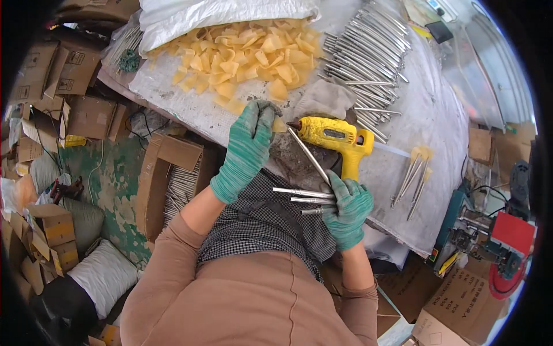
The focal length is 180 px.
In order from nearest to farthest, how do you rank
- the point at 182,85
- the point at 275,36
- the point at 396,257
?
1. the point at 275,36
2. the point at 182,85
3. the point at 396,257

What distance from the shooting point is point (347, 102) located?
26.9 centimetres

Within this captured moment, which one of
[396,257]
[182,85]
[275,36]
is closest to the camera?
[275,36]

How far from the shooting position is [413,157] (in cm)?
34.3

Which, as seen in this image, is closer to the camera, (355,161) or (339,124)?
(339,124)

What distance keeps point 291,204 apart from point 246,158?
234 millimetres

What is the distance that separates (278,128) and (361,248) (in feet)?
0.861

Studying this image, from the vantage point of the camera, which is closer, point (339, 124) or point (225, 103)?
point (339, 124)

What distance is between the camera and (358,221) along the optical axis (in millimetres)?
249

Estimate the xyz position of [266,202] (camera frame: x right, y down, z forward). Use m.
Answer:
(-0.009, 0.053, 0.424)

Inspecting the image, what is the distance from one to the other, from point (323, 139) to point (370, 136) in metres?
0.113

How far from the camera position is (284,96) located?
0.321 m

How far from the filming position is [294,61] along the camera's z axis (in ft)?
0.965

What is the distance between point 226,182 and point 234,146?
0.053 metres

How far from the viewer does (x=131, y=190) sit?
2.943ft

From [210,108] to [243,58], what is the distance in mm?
121

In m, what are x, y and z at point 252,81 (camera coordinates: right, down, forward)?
(-0.036, -0.198, 0.320)

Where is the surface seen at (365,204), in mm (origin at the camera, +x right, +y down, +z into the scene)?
(147, 38, 247)

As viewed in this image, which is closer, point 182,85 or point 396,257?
point 182,85

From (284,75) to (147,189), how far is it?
63.2 centimetres

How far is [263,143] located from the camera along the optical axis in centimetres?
23.4

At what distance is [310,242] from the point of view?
17.31 inches

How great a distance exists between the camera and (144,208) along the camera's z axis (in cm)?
59.5
